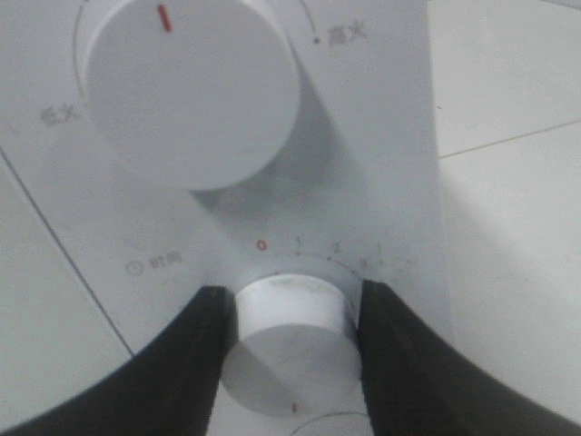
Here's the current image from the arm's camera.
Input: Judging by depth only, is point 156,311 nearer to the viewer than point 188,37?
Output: no
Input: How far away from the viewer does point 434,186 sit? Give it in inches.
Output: about 4.5 inches
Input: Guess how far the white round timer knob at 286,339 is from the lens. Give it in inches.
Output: about 4.2 inches
